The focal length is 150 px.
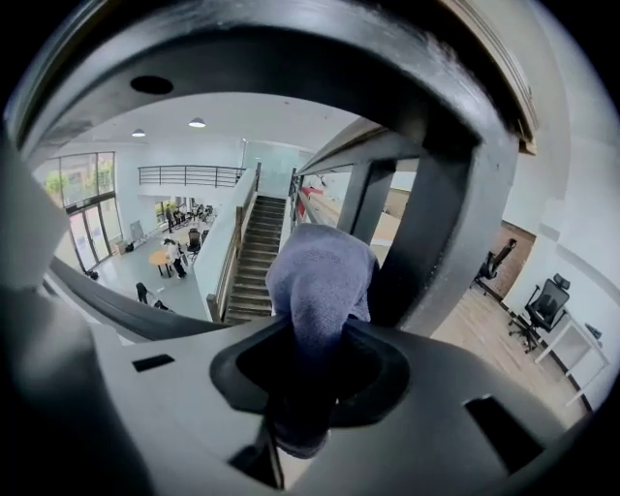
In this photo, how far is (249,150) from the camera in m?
5.97

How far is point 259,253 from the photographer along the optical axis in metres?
4.31

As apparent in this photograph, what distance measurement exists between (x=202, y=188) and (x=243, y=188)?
2700mm

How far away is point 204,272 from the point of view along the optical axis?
234.9cm

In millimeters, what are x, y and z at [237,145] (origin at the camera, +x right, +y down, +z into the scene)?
(-2914, -3823, 4750)

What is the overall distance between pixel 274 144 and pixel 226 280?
6.30 m

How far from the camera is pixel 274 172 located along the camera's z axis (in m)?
6.58

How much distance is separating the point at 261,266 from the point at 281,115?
5.41 metres

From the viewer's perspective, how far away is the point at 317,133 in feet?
15.63

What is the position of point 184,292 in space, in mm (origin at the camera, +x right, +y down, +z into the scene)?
(-4001, 1539, 3598)

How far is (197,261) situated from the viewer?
7.030 ft

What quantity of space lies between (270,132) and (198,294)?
6.16 m

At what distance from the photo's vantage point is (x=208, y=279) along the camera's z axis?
2.51 meters

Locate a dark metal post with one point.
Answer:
(441, 242)

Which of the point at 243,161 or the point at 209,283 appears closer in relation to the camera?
the point at 209,283

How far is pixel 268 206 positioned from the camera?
5.31 m

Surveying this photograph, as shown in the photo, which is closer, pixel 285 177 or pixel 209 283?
pixel 209 283
